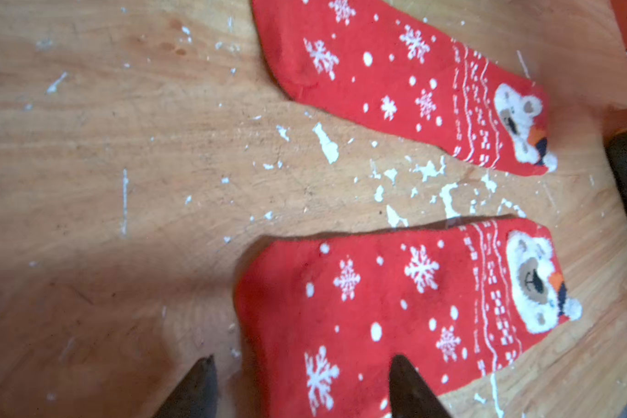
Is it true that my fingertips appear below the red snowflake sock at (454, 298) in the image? Yes.
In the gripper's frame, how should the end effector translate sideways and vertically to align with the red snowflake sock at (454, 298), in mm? You'd move 86 mm to the right and 36 mm down.
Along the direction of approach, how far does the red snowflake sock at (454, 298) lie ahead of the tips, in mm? That'd be 66 mm.
